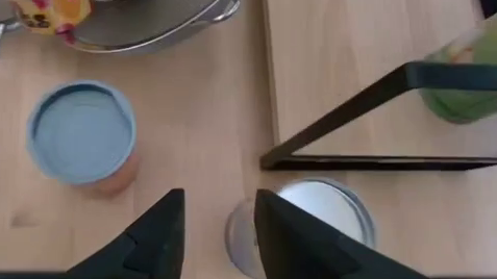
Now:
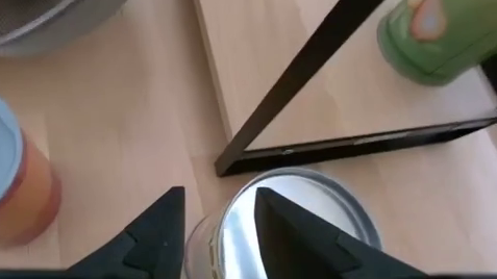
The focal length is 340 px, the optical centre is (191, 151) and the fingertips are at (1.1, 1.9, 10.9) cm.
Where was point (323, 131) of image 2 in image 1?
[355, 149]
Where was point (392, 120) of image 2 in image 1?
[416, 147]
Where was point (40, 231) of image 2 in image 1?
[121, 190]
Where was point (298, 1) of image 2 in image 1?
[354, 40]
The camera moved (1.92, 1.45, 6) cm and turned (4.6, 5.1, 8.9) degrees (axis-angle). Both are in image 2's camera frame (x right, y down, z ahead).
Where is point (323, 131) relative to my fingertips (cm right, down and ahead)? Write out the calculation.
In image 1: (355, 149)
Lens distortion: small
Without the rotation = (355, 149) rotated by (-4.6, -5.1, -8.9) degrees = (319, 154)
Disparity in y = 154 - 131 = 23 px
Pixels from centre = 154 - 151 = 3 px
Depth = (focal length × move down - pixels from centre × move ahead) / disparity = (340 × 1.45 - 3 × 6) / 23 = (493 - 18) / 23 = 475 / 23 = 20.7 cm
Right of the camera = (x - centre x) × depth / focal length = (323 - 191) × 20.7 / 340 = 8.0 cm
Down from the camera = (y - centre y) × depth / focal length = (131 - 151) × 20.7 / 340 = -1.2 cm
Offset = (right, down, depth) - fingertips = (8.0, -1.2, 20.7) - (1.1, 1.9, 10.9) = (6.9, -3.1, 9.8) cm
Between the fingers? no
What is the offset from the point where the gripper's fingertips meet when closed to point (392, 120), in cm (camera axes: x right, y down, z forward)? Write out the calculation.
In image 1: (416, 147)
Lens distortion: small
Without the rotation = (416, 147) rotated by (-4.6, -5.1, -8.9) degrees = (374, 143)
Disparity in y = 143 - 120 = 23 px
Pixels from centre = 143 - 151 = -8 px
Depth = (focal length × move down - pixels from centre × move ahead) / disparity = (340 × 1.45 - (-8) × 6) / 23 = (493 - (-48)) / 23 = 541 / 23 = 23.5 cm
Right of the camera = (x - centre x) × depth / focal length = (392 - 191) × 23.5 / 340 = 13.9 cm
Down from the camera = (y - centre y) × depth / focal length = (120 - 151) × 23.5 / 340 = -2.1 cm
Offset = (right, down, depth) - fingertips = (13.9, -2.1, 23.5) - (1.1, 1.9, 10.9) = (12.8, -4.0, 12.6) cm
Between the fingers? no
